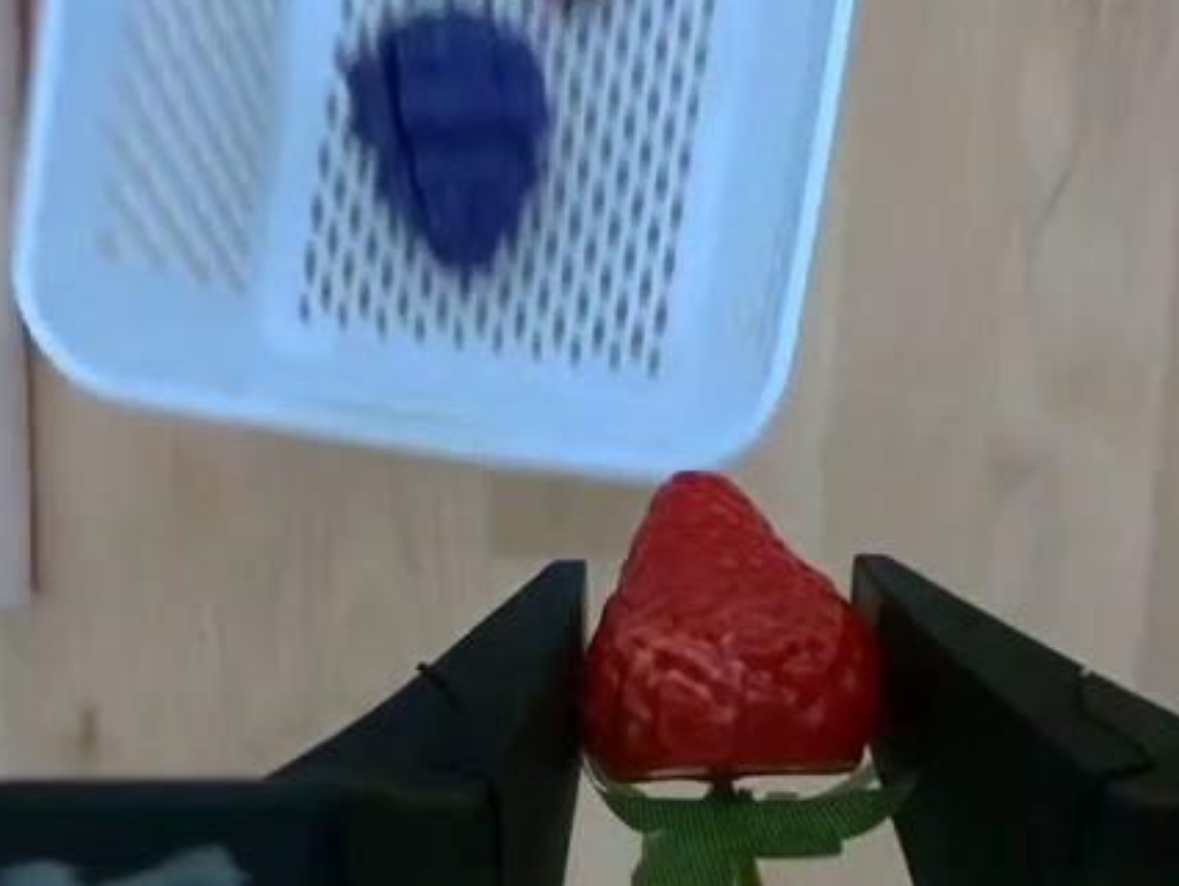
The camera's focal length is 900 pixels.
(1) Relative to the camera, is the red strawberry @ column 729, row 654 closer or farther than the basket @ column 236, row 300?
a: closer b: farther
Solution: a
(2) Is the 6.3 cm finger gap too small to fit the red strawberry @ column 729, row 654?
a: No b: Yes
Solution: a
(3) Which direction, right or left, would a robot push the red strawberry @ column 729, row 654 to get it to the basket @ column 236, row 300?
a: right b: left
Solution: b
(4) Tell me whether the basket @ column 236, row 300 needs to go down or up in the image to reach the red strawberry @ column 729, row 654.
a: down b: up
Solution: a
